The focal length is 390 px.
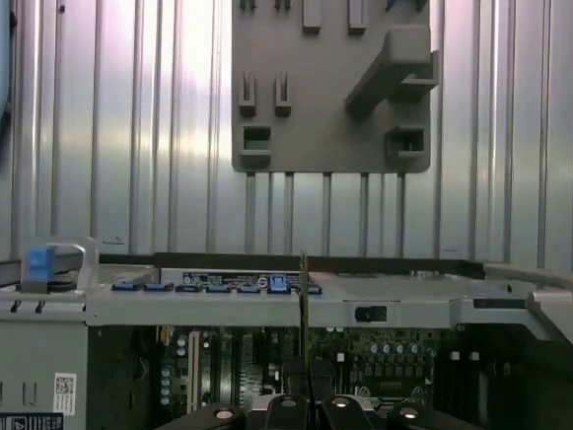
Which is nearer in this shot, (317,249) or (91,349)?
(91,349)

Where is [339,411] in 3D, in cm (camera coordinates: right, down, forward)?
(1.5, 5.7, 11.1)

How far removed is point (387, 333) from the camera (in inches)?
15.43

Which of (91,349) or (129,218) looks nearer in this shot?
(91,349)

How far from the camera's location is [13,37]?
1.283 ft

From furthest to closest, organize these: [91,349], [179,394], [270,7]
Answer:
[270,7] > [179,394] > [91,349]

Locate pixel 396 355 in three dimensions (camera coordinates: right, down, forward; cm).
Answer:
(11.2, 14.2, 39.1)

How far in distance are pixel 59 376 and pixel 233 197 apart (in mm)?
226

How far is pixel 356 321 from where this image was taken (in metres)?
0.239

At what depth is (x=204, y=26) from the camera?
1.340 feet

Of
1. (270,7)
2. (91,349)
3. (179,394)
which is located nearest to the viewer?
(91,349)

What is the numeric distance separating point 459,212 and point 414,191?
0.054m

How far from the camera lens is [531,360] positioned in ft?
1.062

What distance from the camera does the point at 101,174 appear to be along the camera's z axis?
397 mm

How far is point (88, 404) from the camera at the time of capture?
23.5 centimetres

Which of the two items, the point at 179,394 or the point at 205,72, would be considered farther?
the point at 205,72

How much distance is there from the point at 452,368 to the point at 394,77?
0.949ft

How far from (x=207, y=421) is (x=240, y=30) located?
0.389 metres

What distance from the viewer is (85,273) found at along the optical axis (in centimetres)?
25.6

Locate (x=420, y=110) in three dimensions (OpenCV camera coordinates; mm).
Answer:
(141, -109, 414)

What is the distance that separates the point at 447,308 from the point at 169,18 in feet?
1.249

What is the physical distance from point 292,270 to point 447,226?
0.174 m

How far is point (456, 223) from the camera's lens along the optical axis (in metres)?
0.420
